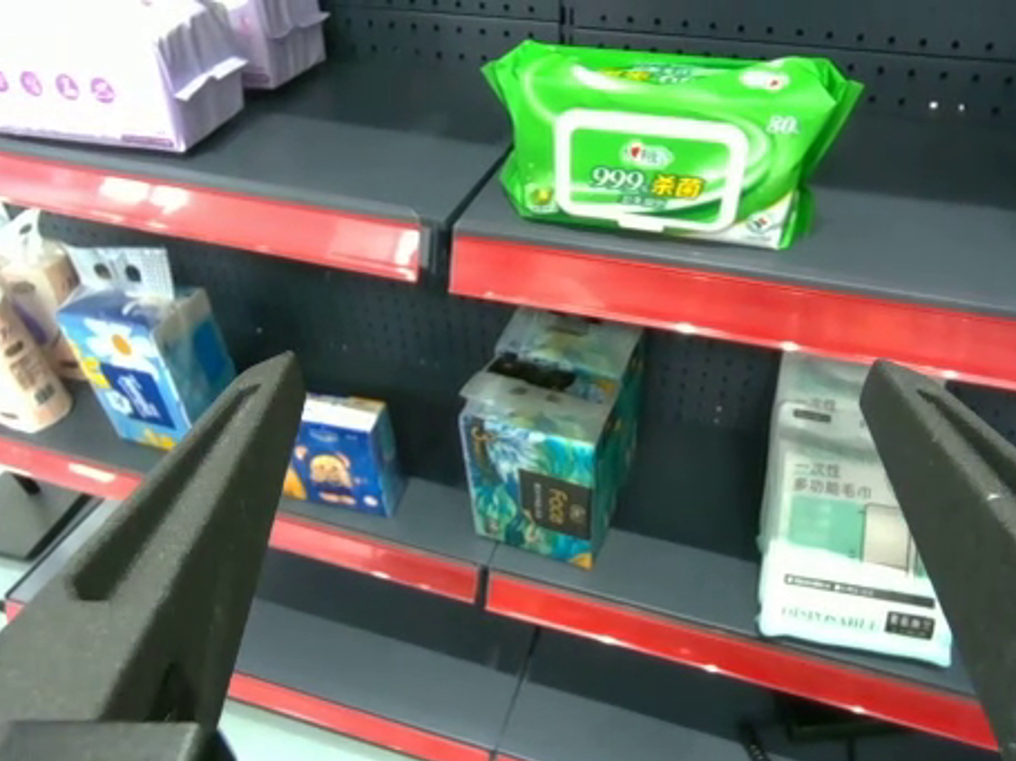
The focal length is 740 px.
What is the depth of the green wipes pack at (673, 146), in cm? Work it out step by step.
Actual size ≈ 18.4 cm
Endpoints: (513, 138), (823, 154)
Size in the image = √((823 − 513)² + (154 − 138)²) = 310 px
Distance = focal length × actual size ÷ size in the image = 740 × 18.4 ÷ 310 = 43.9 cm
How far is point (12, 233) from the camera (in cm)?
86.2
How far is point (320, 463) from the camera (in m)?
0.754
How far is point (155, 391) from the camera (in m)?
0.783
